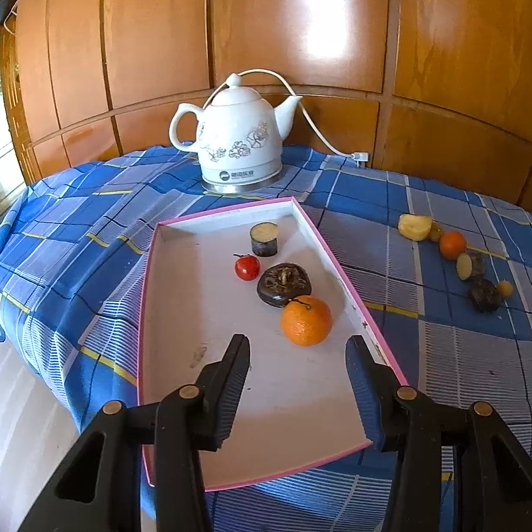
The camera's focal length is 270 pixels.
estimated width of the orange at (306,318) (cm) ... 4.1
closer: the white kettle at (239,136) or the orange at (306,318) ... orange
